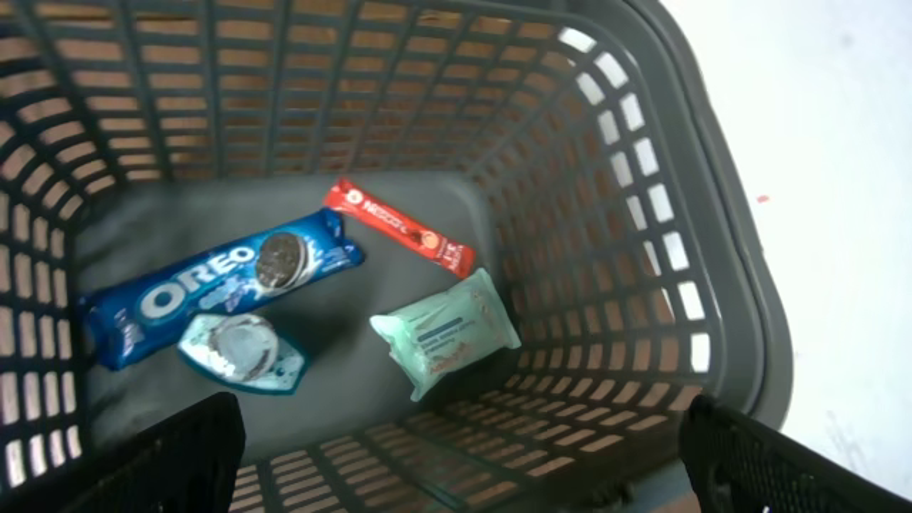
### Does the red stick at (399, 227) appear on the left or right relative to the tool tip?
left

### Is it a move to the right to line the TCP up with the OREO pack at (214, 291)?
No.

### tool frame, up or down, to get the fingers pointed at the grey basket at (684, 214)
down

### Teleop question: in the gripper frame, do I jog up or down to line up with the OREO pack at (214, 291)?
down

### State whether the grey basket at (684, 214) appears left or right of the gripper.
right

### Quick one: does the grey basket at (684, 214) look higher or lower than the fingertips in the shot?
Higher.

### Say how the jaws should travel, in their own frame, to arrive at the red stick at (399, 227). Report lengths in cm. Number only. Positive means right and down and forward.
(-5.7, 9.9, 34.4)

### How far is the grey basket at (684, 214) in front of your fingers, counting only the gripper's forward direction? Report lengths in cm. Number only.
21.8

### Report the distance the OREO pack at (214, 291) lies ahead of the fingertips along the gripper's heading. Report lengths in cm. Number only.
23.5

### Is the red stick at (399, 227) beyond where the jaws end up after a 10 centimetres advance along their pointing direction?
Yes.

